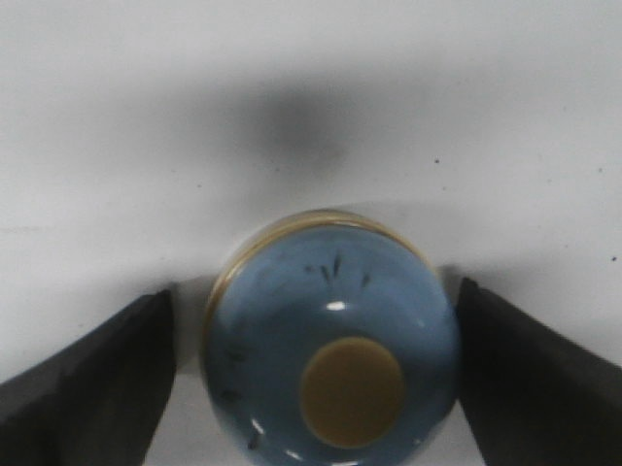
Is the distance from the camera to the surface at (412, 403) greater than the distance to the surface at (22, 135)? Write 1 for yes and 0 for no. 0
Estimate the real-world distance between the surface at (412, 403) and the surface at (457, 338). 0.7 inches
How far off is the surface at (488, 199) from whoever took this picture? About 5.3 inches.
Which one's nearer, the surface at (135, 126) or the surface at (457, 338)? Pretty sure it's the surface at (457, 338).
